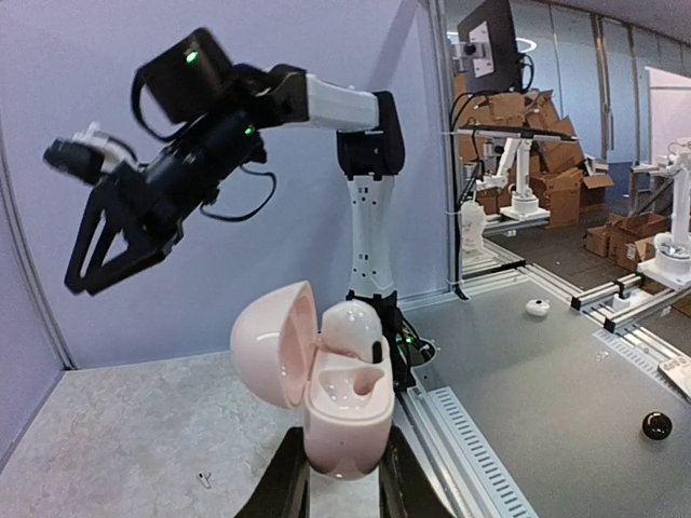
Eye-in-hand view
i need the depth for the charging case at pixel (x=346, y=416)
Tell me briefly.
About 0.072 m.
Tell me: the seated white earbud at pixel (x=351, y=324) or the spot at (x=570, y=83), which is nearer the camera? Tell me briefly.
It's the seated white earbud at pixel (x=351, y=324).
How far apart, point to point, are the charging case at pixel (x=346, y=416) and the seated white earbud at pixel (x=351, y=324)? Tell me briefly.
Best guess: 0.028 m.
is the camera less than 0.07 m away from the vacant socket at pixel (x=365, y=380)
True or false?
False.
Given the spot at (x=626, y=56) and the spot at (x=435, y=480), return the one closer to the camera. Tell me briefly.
The nearer one is the spot at (x=435, y=480).
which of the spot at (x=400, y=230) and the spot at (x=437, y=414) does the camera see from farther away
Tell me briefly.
It's the spot at (x=400, y=230).
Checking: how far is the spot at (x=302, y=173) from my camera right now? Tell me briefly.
About 0.744 m.
